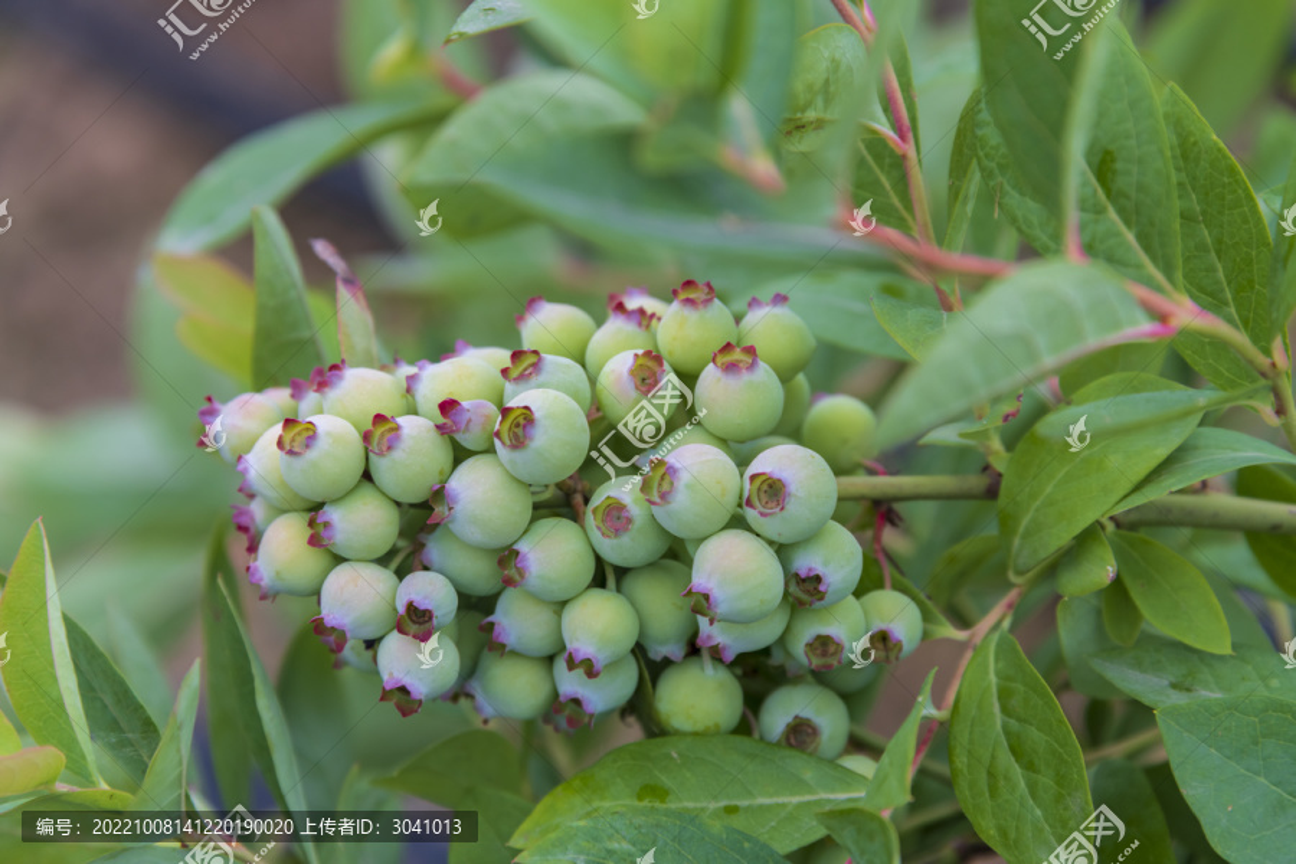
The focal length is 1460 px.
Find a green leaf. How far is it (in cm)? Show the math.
Pixel: (707, 788)
Opposite edges: (537, 805), (866, 785)
Size in pixels = sqrt((866 - 537)^2 + (805 - 785)^2) = 330 px
True size ≈ 3.8 cm
Depth = focal length * true size / size in pixels = 1460 * 3.8 / 330 = 16.8 cm
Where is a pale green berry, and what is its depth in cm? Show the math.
Pixel: (483, 503)
Opposite edges: (432, 490), (530, 517)
Size in pixels = sqrt((530 - 432)^2 + (517 - 490)^2) = 102 px
True size ≈ 1.1 cm
Depth = focal length * true size / size in pixels = 1460 * 1.1 / 102 = 15.7 cm
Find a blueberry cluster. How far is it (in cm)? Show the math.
Pixel: (581, 523)
Opposite edges: (200, 442), (920, 615)
Size in pixels = sqrt((920 - 200)^2 + (615 - 442)^2) = 740 px
True size ≈ 8.2 cm
Depth = focal length * true size / size in pixels = 1460 * 8.2 / 740 = 16.2 cm
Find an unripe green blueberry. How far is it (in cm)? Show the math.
Pixel: (788, 493)
Opposite edges: (772, 539), (805, 448)
Size in pixels = sqrt((805 - 772)^2 + (539 - 448)^2) = 97 px
True size ≈ 1.0 cm
Depth = focal length * true size / size in pixels = 1460 * 1.0 / 97 = 15.1 cm
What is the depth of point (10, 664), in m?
0.169
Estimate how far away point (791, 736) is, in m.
0.172
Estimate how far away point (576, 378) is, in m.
0.165
